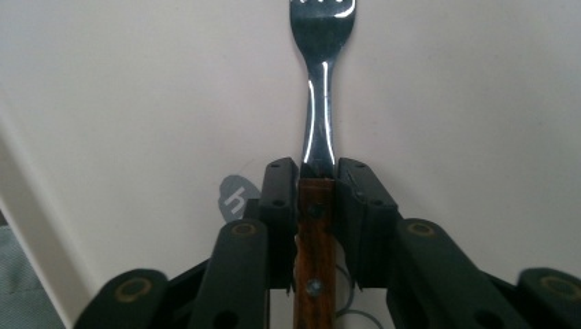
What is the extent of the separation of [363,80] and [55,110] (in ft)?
0.436

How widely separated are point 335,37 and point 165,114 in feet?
0.246

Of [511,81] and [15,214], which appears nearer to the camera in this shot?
[511,81]

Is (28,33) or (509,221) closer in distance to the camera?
(509,221)

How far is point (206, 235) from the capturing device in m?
0.123

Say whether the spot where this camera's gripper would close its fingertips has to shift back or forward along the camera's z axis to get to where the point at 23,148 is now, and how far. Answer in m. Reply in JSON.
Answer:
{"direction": "forward", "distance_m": 0.021}

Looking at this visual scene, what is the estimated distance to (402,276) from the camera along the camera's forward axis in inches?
2.48

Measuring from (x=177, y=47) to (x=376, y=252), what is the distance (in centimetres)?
10.8

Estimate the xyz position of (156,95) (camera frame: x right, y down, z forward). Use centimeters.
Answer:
(-5.5, -2.9, 12.4)

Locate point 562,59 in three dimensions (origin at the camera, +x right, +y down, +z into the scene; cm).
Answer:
(9.2, -3.5, 10.0)

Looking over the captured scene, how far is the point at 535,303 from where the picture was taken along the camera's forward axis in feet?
0.168

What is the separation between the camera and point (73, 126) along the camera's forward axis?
13.0cm

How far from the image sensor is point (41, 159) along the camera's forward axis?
13.2 centimetres

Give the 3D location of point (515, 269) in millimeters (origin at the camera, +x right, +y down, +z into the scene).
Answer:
(80, 37, 105)

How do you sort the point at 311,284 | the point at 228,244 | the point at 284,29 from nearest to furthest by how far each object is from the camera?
the point at 228,244 < the point at 311,284 < the point at 284,29

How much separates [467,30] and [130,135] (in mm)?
136

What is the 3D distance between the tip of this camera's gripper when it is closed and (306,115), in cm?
2.5

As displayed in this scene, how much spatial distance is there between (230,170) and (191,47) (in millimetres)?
53

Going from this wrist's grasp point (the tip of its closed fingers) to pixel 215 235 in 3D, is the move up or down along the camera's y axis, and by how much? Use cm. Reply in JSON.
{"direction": "down", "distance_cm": 2.2}

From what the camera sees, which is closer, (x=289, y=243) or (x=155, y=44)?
(x=289, y=243)

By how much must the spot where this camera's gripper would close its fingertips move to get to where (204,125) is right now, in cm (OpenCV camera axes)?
(-4.3, -2.2, 0.8)

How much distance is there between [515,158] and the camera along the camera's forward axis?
0.339 feet

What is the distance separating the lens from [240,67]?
118 millimetres

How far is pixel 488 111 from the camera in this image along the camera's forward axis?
10.4 cm

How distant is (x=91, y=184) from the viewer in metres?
0.129

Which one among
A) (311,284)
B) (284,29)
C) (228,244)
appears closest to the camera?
(228,244)

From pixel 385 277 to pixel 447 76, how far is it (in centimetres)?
7.5
